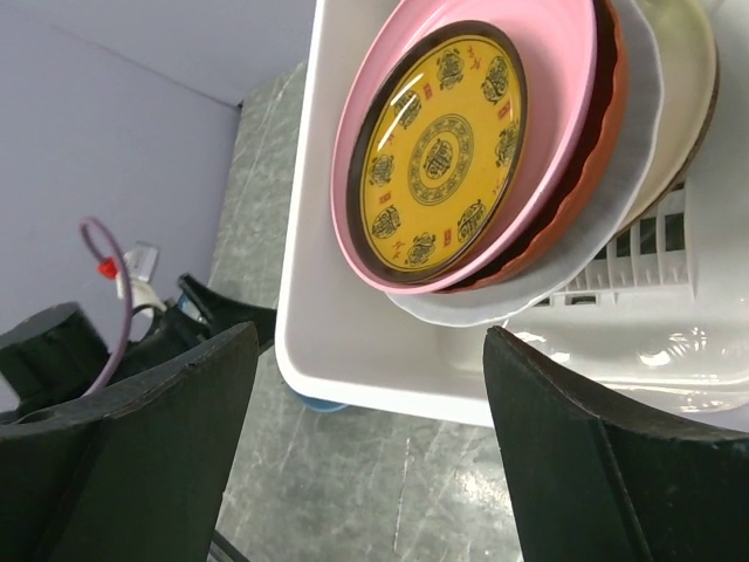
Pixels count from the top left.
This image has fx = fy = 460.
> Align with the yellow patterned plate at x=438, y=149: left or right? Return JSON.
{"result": "right"}
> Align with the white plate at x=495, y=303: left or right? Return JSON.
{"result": "right"}
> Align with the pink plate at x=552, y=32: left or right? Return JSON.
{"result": "right"}
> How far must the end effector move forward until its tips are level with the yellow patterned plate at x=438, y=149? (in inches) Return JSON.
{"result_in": 6.1}
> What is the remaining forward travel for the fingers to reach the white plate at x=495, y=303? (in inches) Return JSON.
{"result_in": 2.4}
